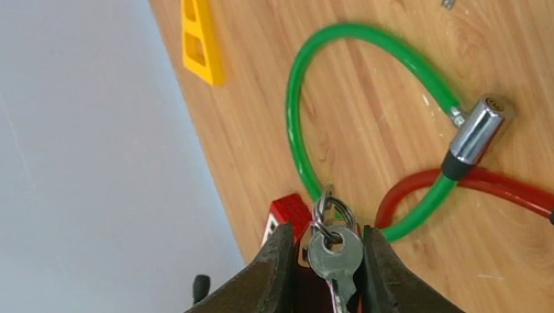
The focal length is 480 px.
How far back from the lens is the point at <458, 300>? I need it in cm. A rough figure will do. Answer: Estimated at 35 centimetres.
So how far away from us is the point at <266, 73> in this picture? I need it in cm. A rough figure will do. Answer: Roughly 51 centimetres from the viewpoint.
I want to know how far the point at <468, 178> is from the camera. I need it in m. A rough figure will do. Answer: The point at <468, 178> sits about 0.29 metres away.
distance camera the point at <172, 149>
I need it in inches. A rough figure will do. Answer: Approximately 30 inches.
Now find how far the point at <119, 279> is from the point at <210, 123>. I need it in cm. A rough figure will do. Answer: They're about 26 centimetres apart.
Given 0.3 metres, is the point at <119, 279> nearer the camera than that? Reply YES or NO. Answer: NO
